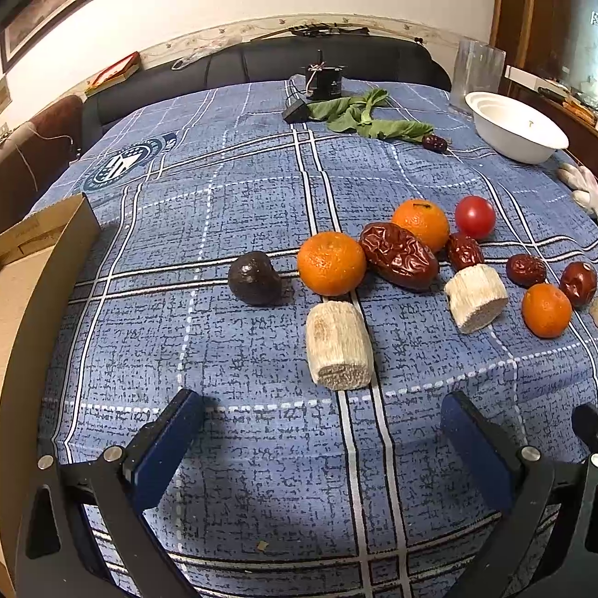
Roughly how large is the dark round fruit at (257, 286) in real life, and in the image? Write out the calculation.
Physical size: about 2.6 cm
Edges: (240, 256), (267, 304)
Size in the image = sqrt((267 - 240)^2 + (304 - 256)^2) = 55 px
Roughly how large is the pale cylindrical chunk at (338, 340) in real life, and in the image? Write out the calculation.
Physical size: about 3.5 cm
Edges: (334, 301), (344, 390)
Size in the image = sqrt((344 - 334)^2 + (390 - 301)^2) = 90 px
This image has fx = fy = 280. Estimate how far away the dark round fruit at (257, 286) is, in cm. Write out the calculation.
Depth = focal length * physical size / size in the image = 280 * 2.6 / 55 = 13.2 cm
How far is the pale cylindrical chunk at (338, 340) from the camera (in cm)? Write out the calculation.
Depth = focal length * physical size / size in the image = 280 * 3.5 / 90 = 10.9 cm
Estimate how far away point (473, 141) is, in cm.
26.3
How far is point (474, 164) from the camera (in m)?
0.24
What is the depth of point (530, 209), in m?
0.18
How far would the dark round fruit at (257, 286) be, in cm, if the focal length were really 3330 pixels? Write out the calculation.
Depth = focal length * physical size / size in the image = 3330 * 2.6 / 55 = 157.4 cm
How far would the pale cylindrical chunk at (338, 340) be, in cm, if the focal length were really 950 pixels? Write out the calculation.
Depth = focal length * physical size / size in the image = 950 * 3.5 / 90 = 36.9 cm
